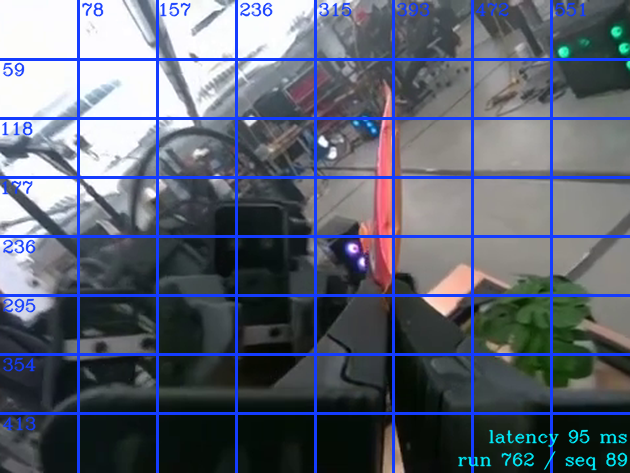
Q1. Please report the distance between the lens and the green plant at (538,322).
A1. approx. 0.36 metres

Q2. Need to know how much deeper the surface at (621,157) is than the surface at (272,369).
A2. approx. 1.90 metres

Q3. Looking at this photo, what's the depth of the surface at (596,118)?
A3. approx. 2.61 metres

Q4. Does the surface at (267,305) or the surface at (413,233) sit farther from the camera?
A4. the surface at (413,233)

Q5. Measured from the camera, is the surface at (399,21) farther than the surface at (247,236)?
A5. yes

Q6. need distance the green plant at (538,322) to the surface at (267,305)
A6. approx. 0.26 metres

